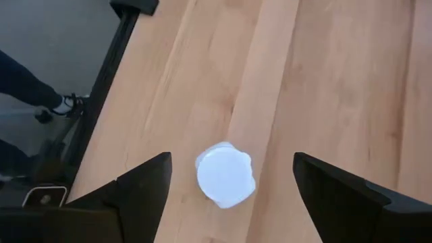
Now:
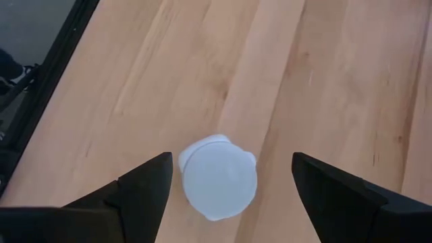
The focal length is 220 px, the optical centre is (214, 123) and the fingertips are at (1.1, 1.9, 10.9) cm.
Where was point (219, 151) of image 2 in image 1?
[224, 153]
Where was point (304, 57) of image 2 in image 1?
[298, 69]
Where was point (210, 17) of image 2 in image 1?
[215, 46]
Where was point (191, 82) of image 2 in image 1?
[203, 100]
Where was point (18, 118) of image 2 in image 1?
[74, 141]
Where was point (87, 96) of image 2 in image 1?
[123, 120]
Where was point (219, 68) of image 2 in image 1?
[226, 86]
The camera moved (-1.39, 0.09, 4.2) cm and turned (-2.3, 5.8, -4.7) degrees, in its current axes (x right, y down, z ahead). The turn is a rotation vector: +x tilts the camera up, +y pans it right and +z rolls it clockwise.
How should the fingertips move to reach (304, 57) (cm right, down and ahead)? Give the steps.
Same point in image 1: (298, 69)
Lens distortion: small
Corrected for the turn = (298, 69) rotated by (2.3, -5.8, 4.7) degrees = (278, 68)
Parallax in x = 278 - 304 = -26 px
Pixels from centre = 278 - 214 = 64 px
Depth = (focal length · move right - pixels from centre · move ahead) / parallax = (220 · (-1.39) - 64 · 4.2) / (-26) = (-305.8 - 268.8) / (-26) = -574.6 / (-26) = 22.1 cm
Right of the camera ≈ 9.2 cm
Down from the camera ≈ -6.7 cm
From the fingertips = (right, down, depth) - fingertips = (9.2, -6.7, 22.1) - (1.1, 1.9, 10.9) = (8.1, -8.6, 11.2) cm
Would the fingertips close on that exact spot? no
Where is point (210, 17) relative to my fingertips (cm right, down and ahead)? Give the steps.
Same point in image 1: (215, 46)
Lens distortion: small
Corrected for the turn = (215, 46) rotated by (2.3, -5.8, 4.7) degrees = (199, 35)
Parallax in y = 35 - 17 = 18 px
Pixels from centre = 35 - 123 = -88 px
Depth = (focal length · move down - pixels from centre · move ahead) / parallax = (220 · 0.09 - (-88) · 4.2) / 18 = (19.8 - (-369.6)) / 18 = 389.4 / 18 = 21.6 cm
Right of the camera = (x - centre x) · depth / focal length = (210 - 214) · 21.6 / 220 = -0.4 cm
Down from the camera = (y - centre y) · depth / focal length = (17 - 123) · 21.6 / 220 = -10.4 cm
From the fingertips = (right, down, depth) - fingertips = (-0.4, -10.4, 21.6) - (1.1, 1.9, 10.9) = (-1.5, -12.3, 10.7) cm
Would the fingertips close on that exact spot? no
